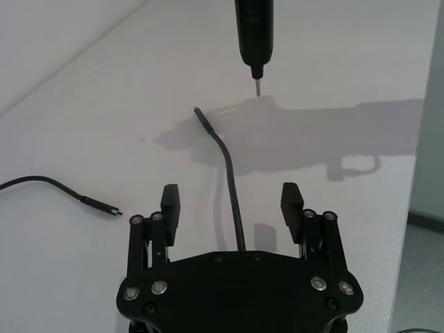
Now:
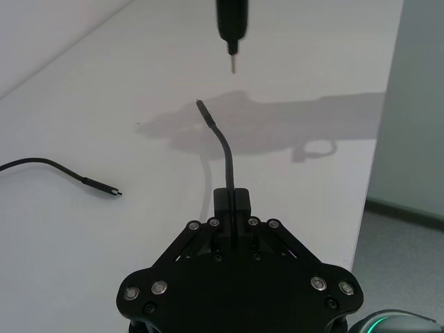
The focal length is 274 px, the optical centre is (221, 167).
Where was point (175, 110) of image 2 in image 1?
[182, 120]
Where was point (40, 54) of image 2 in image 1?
[46, 61]
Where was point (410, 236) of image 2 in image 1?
[441, 245]
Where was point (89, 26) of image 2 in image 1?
[98, 29]
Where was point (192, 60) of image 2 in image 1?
[202, 63]
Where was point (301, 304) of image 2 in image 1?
on the gripper
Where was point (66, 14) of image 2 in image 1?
[73, 19]
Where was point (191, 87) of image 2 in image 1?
[200, 94]
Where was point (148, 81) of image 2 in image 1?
[155, 87]
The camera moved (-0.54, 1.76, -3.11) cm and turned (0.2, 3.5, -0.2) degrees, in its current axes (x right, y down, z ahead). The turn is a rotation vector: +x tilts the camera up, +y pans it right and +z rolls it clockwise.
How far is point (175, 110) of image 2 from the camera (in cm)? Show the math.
Same point in image 1: (182, 120)
Lens distortion: small
With the camera's turn undone = (182, 120) rotated by (-0.2, -3.5, 0.2) degrees = (165, 120)
Parallax in x = 165 - 175 = -10 px
Pixels from centre = 165 - 221 = -56 px
Depth = (focal length * move right - pixels from centre * move ahead) / parallax = (274 * (-0.54) - (-56) * (-3.11)) / (-10) = (-147.96 - 174.16) / (-10) = -322.12 / (-10) = 32.2 cm
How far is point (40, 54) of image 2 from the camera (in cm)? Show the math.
Same point in image 1: (46, 61)
Lens distortion: small
With the camera's turn undone = (46, 61) rotated by (-0.2, -3.5, 0.2) degrees = (22, 57)
Parallax in x = 22 - 40 = -18 px
Pixels from centre = 22 - 221 = -199 px
Depth = (focal length * move right - pixels from centre * move ahead) / parallax = (274 * (-0.54) - (-199) * (-3.11)) / (-18) = (-147.96 - 618.89) / (-18) = -766.85 / (-18) = 42.6 cm
